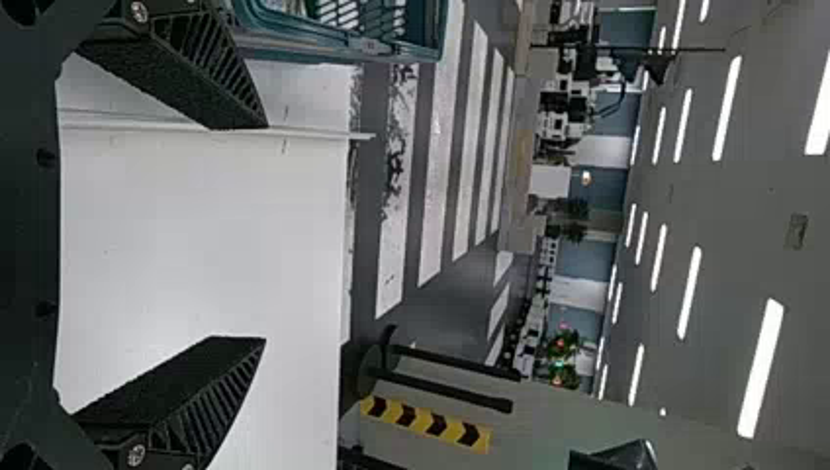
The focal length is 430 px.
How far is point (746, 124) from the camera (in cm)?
457.0
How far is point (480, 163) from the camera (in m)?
4.689
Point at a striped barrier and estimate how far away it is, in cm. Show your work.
Pixel: (464, 435)
Endpoints: (361, 402), (488, 442)
Apparent size = sqrt((488 - 361)^2 + (442 - 402)^2) = 133 px
True size: about 78.5 cm
Depth = focal length * true size / apparent size = 430 * 78.5 / 133 = 253.8 cm
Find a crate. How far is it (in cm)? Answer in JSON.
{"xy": [370, 26], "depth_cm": 45.0}
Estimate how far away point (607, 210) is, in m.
13.190
